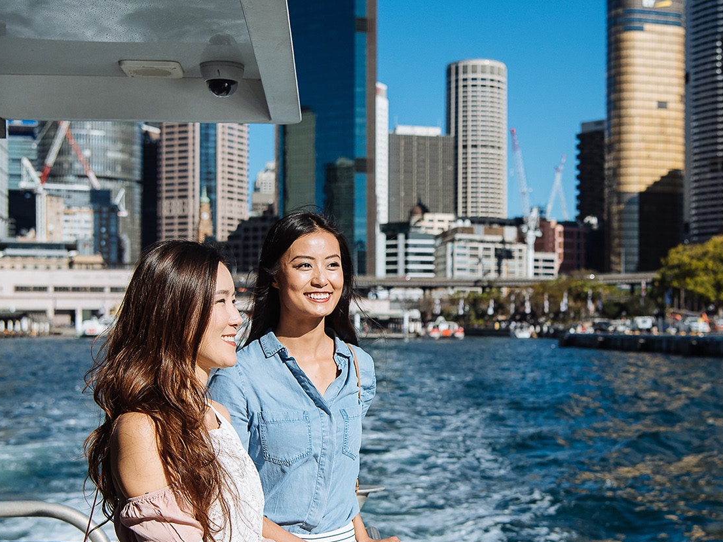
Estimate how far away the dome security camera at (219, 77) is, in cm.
332.8
